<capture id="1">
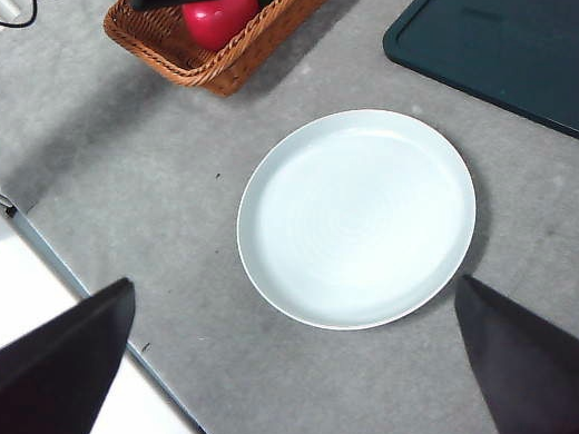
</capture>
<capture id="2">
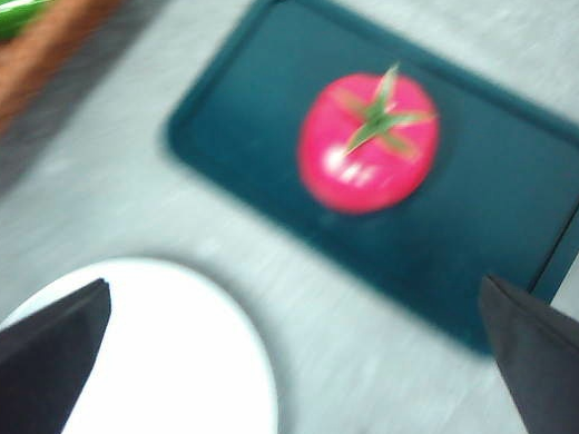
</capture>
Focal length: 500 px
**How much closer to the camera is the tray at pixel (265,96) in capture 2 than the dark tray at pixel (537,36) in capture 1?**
3.0 inches

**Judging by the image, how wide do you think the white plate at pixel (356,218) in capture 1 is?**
~7.3 inches

